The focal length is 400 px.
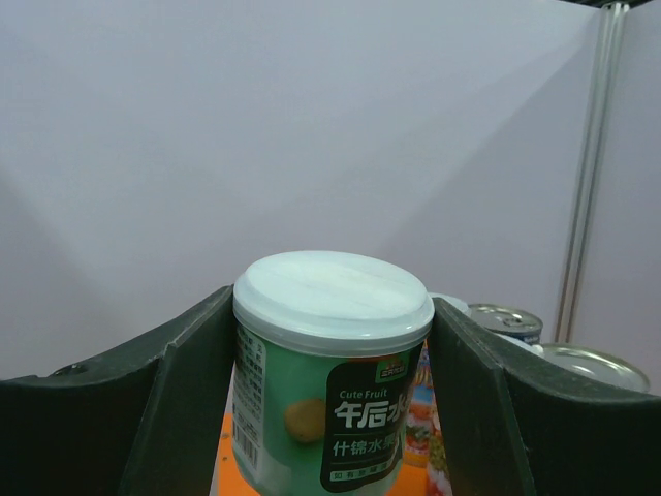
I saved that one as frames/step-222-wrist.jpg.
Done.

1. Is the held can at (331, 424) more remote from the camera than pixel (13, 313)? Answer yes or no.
no
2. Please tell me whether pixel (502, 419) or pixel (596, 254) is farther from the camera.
pixel (596, 254)
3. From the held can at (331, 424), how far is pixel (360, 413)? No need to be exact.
approximately 9 millimeters
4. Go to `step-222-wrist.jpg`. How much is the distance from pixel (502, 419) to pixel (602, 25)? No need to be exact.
approximately 950 millimeters
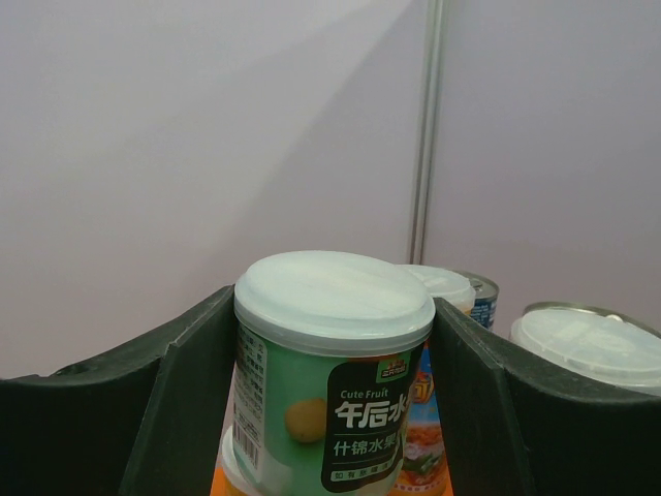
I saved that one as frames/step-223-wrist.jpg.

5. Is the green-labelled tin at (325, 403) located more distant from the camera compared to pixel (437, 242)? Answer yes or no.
no
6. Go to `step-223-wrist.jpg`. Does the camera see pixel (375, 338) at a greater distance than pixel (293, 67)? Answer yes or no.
no
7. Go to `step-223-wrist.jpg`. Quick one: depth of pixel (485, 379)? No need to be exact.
approximately 87 millimeters
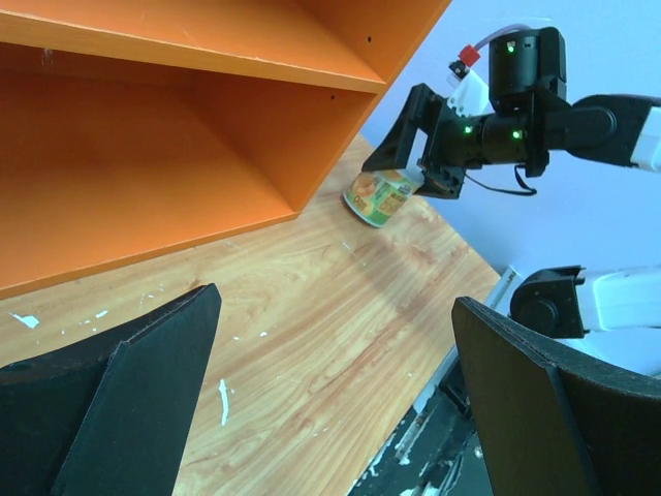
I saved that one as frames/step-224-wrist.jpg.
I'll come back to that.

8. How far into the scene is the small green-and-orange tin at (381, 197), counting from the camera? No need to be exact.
approximately 534 millimeters
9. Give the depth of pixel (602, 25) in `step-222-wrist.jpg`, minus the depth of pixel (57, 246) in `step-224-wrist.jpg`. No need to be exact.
470 millimeters
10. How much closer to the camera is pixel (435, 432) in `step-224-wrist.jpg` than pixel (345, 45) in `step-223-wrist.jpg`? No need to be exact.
267 millimeters
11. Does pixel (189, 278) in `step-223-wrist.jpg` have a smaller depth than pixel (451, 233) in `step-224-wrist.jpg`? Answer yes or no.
yes
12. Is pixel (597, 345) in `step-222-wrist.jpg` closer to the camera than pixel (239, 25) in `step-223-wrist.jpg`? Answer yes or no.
no
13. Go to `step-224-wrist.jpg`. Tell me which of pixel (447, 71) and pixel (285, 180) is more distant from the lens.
pixel (447, 71)
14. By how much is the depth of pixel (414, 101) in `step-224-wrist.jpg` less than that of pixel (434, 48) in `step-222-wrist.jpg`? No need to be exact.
215 millimeters
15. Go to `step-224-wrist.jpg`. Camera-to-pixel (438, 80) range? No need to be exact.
approximately 738 millimeters
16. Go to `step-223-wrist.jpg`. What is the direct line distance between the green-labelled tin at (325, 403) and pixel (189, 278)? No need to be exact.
approximately 453 millimeters
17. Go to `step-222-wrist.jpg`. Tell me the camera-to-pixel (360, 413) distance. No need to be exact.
approximately 117 millimeters
